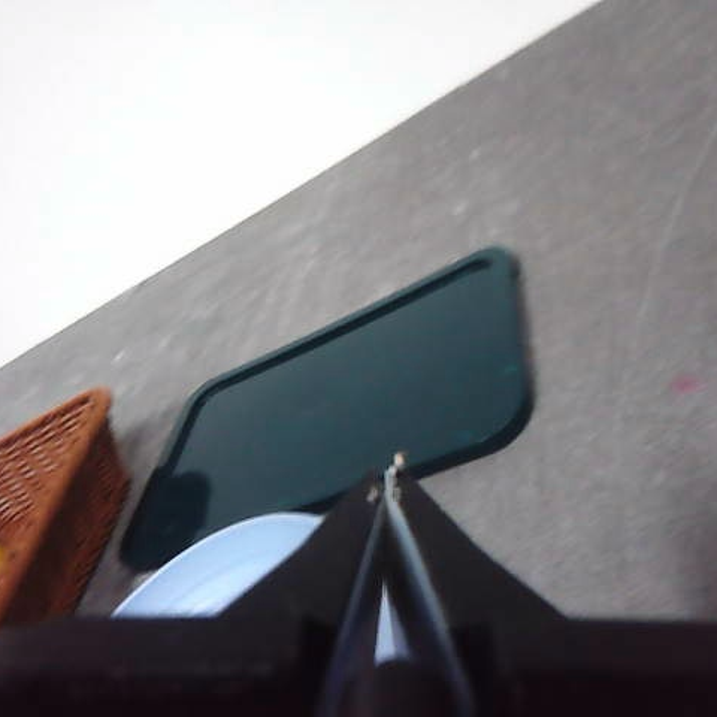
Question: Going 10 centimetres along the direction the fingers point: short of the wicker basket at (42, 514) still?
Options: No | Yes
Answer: Yes

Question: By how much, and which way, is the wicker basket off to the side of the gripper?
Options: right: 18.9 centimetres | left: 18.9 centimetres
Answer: left: 18.9 centimetres

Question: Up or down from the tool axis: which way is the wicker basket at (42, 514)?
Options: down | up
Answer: down

